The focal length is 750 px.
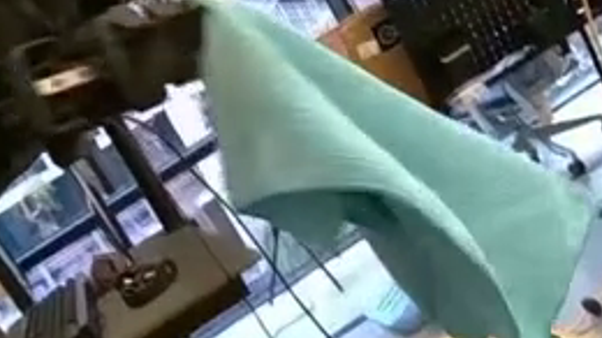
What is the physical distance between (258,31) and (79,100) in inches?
4.81

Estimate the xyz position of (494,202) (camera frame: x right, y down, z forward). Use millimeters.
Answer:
(102, 19, 428)

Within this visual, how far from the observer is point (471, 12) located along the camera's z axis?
239.9 cm

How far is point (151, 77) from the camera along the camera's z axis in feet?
1.57

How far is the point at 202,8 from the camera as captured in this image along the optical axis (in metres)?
0.47

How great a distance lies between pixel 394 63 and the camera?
2.46 meters

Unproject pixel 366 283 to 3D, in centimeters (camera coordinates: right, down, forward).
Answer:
(28.8, 52.3, 345.4)

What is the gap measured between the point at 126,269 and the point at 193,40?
3.101ft

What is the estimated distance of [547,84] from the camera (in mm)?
3759

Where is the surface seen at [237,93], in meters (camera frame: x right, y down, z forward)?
(-0.038, -0.043, 0.445)

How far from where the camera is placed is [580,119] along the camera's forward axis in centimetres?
374.5

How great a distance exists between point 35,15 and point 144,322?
2.248ft

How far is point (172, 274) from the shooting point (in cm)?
123.4

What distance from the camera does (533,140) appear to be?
3.82 m

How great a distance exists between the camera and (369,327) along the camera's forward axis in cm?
305.4
